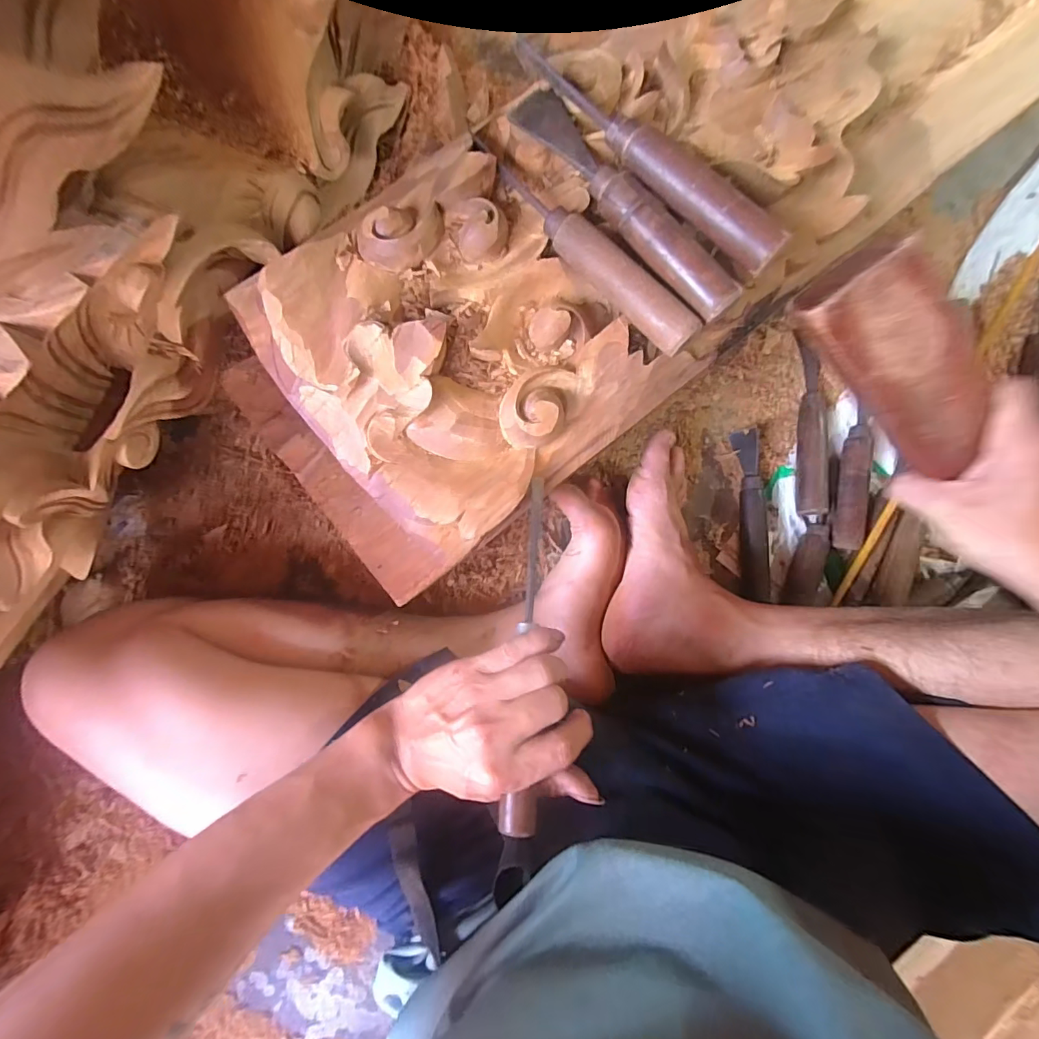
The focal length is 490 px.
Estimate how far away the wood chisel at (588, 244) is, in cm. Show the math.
Endpoints: (472, 139), (694, 335)
Actual size ≈ 19.3 cm
Size in the image = sqrt((694 - 472)^2 + (335 - 139)^2) = 296 px
Distance from the camera = focal length * actual size / size in the image = 490 * 19.3 / 296 = 31.9 cm
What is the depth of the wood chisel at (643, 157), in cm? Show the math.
Endpoints: (515, 44), (776, 257)
Actual size ≈ 22.2 cm
Size in the image = sqrt((776 - 515)^2 + (257 - 44)^2) = 337 px
Distance from the camera = focal length * actual size / size in the image = 490 * 22.2 / 337 = 32.3 cm
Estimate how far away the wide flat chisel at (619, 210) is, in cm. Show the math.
Endpoints: (523, 99), (728, 310)
Actual size ≈ 19.2 cm
Size in the image = sqrt((728 - 523)^2 + (310 - 99)^2) = 294 px
Distance from the camera = focal length * actual size / size in the image = 490 * 19.2 / 294 = 32.0 cm
